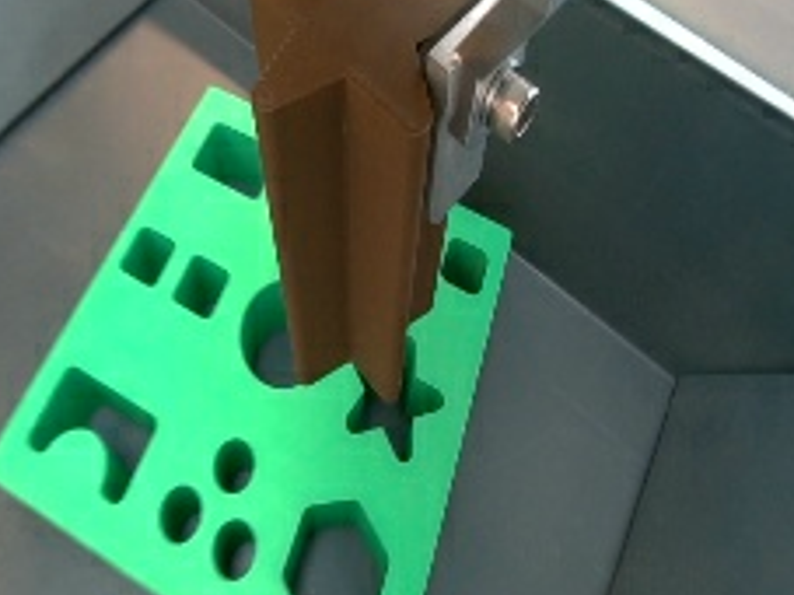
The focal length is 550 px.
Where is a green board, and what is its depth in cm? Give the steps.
Location: (162, 428)
Edges: (97, 280), (449, 489)
Apparent size = sqrt((449 - 97)^2 + (489 - 280)^2) = 409 px
Physical size: about 22.7 cm
Depth = focal length * physical size / apparent size = 550 * 22.7 / 409 = 30.5 cm
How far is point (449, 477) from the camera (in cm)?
29.4
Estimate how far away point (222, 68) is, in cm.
47.5
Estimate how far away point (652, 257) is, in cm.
35.2
